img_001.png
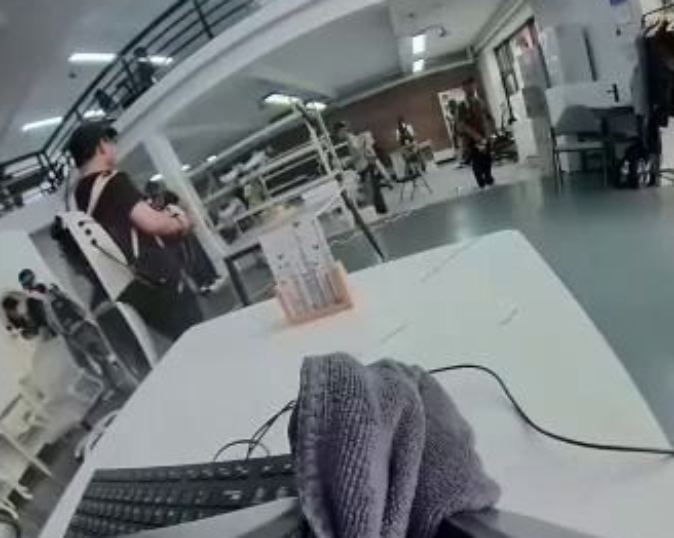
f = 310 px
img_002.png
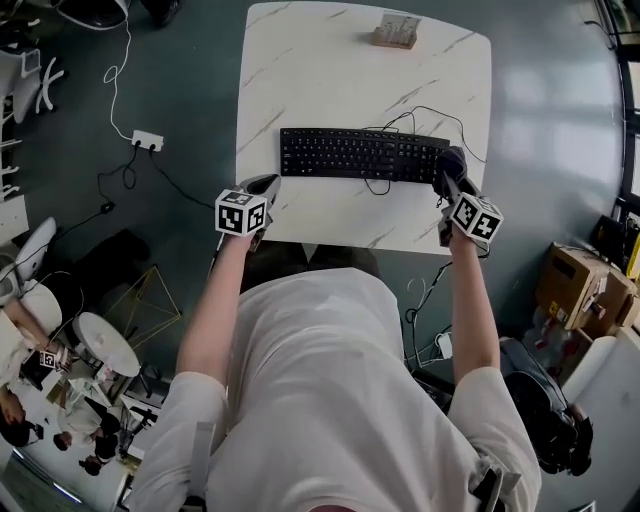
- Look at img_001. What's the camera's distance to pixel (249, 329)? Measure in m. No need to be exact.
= 0.5
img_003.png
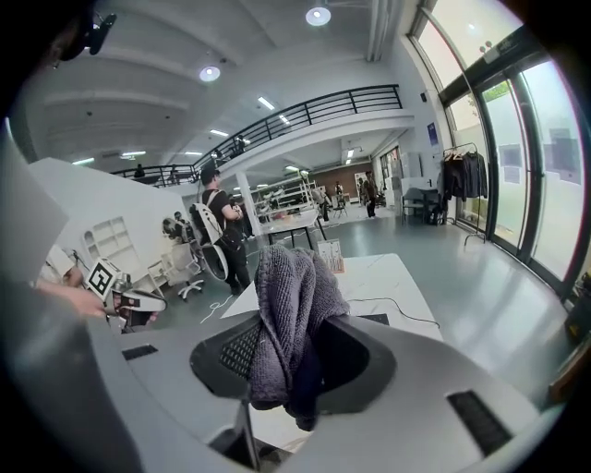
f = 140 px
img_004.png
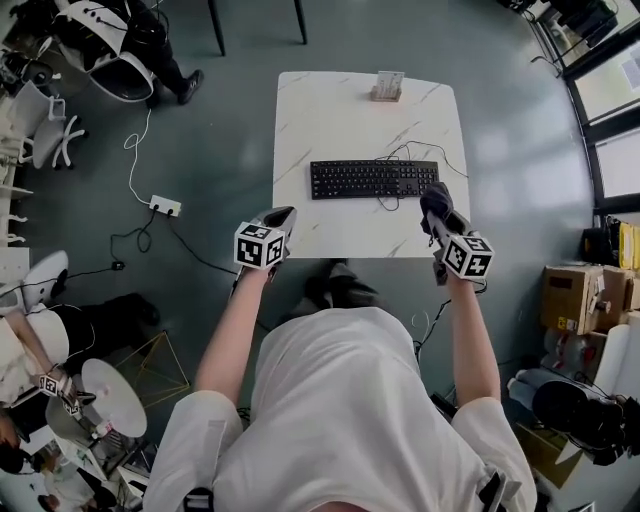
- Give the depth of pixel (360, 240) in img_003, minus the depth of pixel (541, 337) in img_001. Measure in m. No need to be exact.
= 2.4
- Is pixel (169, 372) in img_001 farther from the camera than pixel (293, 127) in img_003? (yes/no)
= no
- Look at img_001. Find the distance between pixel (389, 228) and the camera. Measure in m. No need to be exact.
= 3.7
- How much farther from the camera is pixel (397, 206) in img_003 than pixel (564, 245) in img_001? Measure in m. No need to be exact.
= 2.0
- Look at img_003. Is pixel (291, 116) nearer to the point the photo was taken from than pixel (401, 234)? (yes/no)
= no
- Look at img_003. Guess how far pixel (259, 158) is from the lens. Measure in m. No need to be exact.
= 3.6
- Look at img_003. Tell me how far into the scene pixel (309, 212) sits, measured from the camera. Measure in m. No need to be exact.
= 2.4
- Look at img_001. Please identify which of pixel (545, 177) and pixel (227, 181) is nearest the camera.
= pixel (545, 177)
